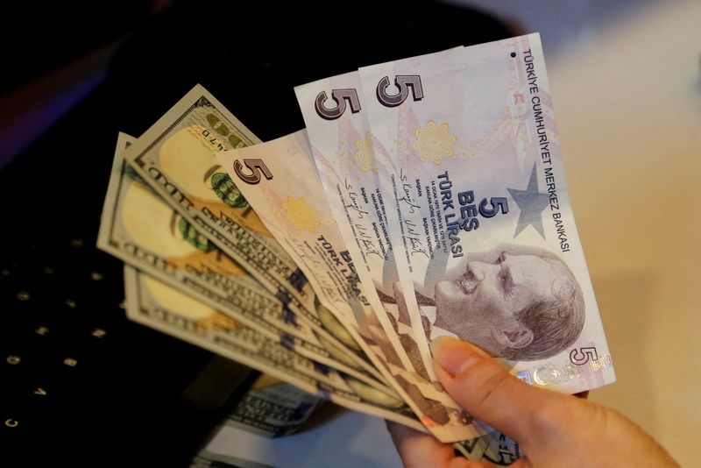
The range from the camera to the green dollar banknote located at <251, 347> is 30 centimetres.
